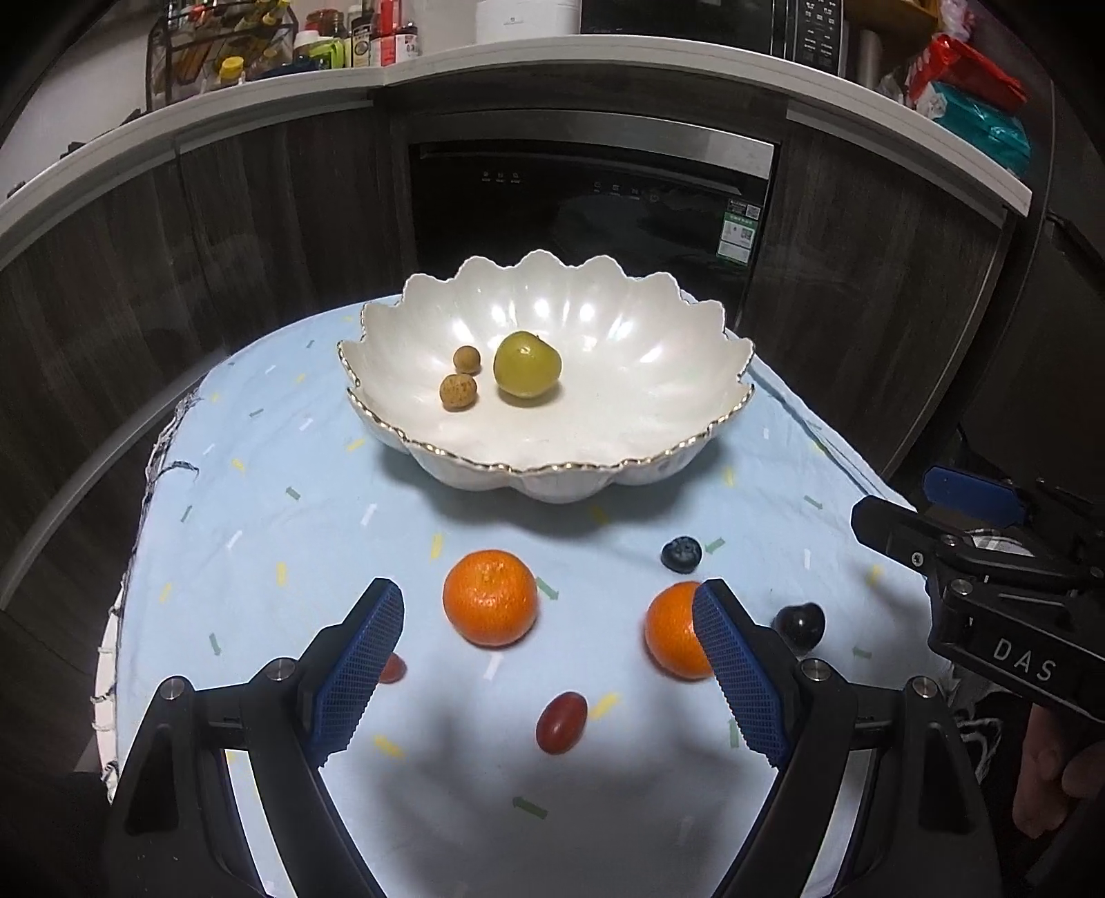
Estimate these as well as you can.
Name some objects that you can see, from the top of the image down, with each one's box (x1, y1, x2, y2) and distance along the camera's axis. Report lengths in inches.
1. black oven: [408, 111, 776, 326]; 17.5 in
2. white scalloped bowl: [338, 251, 753, 503]; 13.1 in
3. green jujube fruit: [493, 331, 562, 399]; 11.1 in
4. brown longan fruit: [453, 345, 481, 375]; 12.5 in
5. brown longan fruit: [439, 374, 477, 411]; 11.4 in
6. blueberry: [661, 536, 702, 574]; 8.5 in
7. blueberry: [771, 602, 826, 656]; 6.8 in
8. dark cherry: [379, 653, 407, 685]; 6.7 in
9. dark cherry: [536, 691, 588, 754]; 6.0 in

